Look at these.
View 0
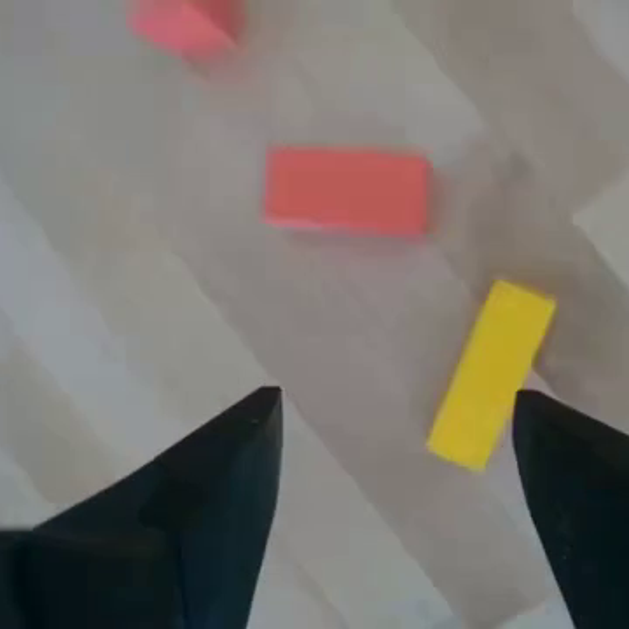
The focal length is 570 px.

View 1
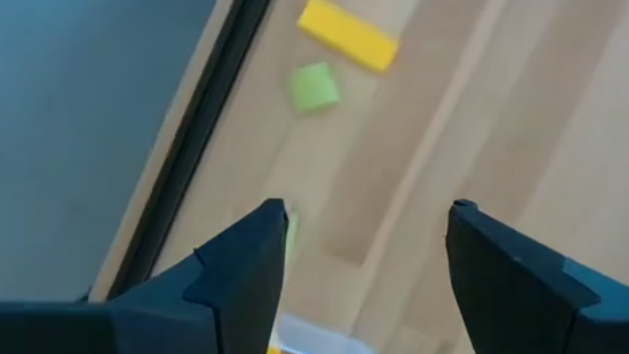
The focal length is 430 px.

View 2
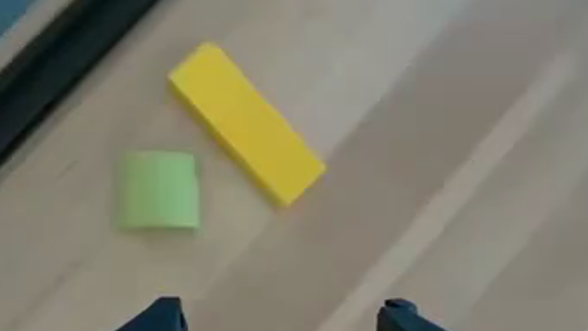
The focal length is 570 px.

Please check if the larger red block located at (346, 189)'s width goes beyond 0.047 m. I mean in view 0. no
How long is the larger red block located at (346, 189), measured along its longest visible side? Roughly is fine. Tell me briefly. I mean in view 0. 0.06 m or so.
